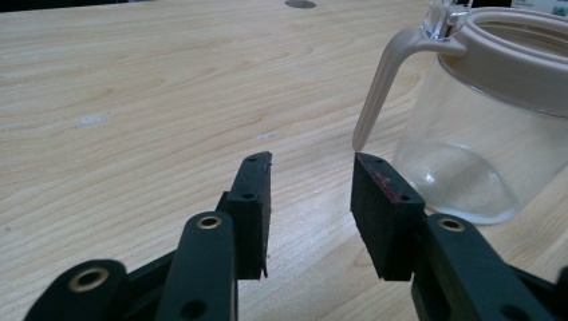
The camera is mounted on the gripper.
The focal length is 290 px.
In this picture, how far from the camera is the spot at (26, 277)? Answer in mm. I'd say 128 millimeters.
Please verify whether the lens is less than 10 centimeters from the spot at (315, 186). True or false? false
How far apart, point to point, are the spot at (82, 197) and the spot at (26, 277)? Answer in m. I'd say 0.046 meters.
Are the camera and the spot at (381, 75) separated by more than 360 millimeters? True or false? false
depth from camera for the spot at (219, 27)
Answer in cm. That's 35.9 centimeters.
